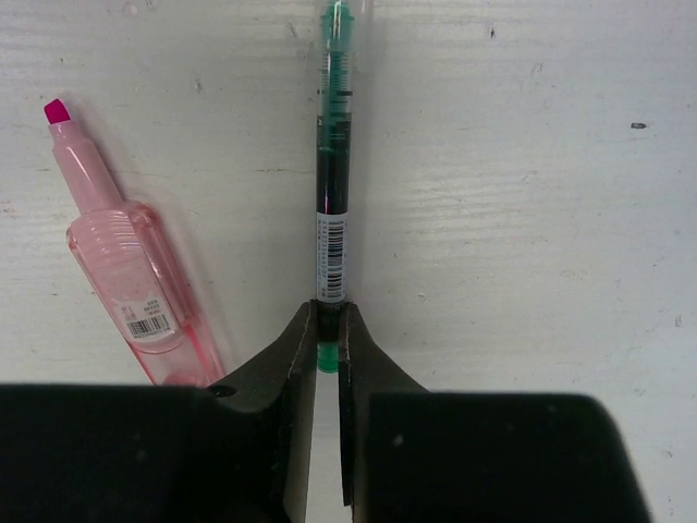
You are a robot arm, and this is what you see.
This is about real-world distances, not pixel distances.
Please determine how far apart the spot at pixel (x=96, y=362) and the spot at pixel (x=296, y=136) are. Round it. Tell me briefly. -> Approximately 5 inches.
What's the distance from my viewpoint to the spot at pixel (x=96, y=27)? Round it. Tell me briefly. -> Depth: 4 inches.
Depth reading at the spot at pixel (x=157, y=202)? Round it. Tell me briefly. -> 5 inches, roughly.
How much farther into the scene does the spot at pixel (x=203, y=319) lie than the spot at pixel (x=296, y=136)? Round it. Tell me briefly. -> 1 inch more distance.
